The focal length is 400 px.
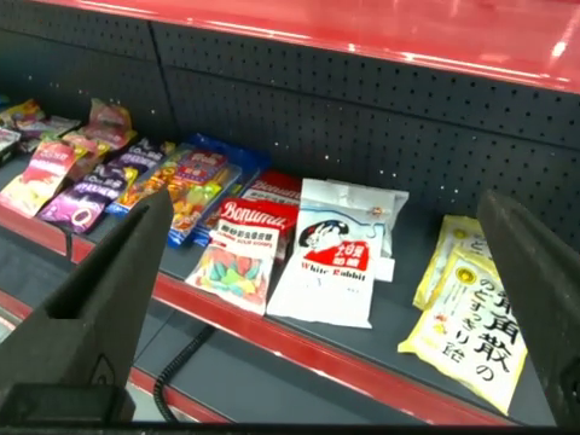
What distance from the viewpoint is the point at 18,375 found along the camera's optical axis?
0.219ft

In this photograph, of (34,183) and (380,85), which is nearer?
(380,85)

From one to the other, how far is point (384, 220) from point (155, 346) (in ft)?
2.100

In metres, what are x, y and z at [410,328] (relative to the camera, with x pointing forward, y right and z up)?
(0.513, 0.157, -0.145)

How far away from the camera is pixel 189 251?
615 millimetres

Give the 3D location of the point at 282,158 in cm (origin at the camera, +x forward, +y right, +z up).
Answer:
(73.3, -1.3, 10.7)

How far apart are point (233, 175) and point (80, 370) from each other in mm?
634

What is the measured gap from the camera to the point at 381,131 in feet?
1.992

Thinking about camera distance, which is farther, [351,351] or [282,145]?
[282,145]

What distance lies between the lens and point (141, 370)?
2.920 ft

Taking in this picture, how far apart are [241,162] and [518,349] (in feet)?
1.675

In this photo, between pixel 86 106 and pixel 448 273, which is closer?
pixel 448 273

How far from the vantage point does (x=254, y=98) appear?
2.204 feet

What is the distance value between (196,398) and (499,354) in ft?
2.088

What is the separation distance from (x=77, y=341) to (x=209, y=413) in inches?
34.11

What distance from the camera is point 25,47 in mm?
864

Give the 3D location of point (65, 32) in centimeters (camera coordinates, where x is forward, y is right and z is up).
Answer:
(77.6, -43.7, 36.2)

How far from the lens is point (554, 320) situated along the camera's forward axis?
88 mm

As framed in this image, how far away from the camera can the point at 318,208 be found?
0.604 m

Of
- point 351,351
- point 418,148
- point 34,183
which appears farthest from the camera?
point 34,183

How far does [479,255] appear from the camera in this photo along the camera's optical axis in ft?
1.843

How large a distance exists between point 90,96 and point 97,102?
0.066 ft

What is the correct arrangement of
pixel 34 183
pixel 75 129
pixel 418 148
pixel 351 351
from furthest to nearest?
pixel 75 129, pixel 34 183, pixel 418 148, pixel 351 351
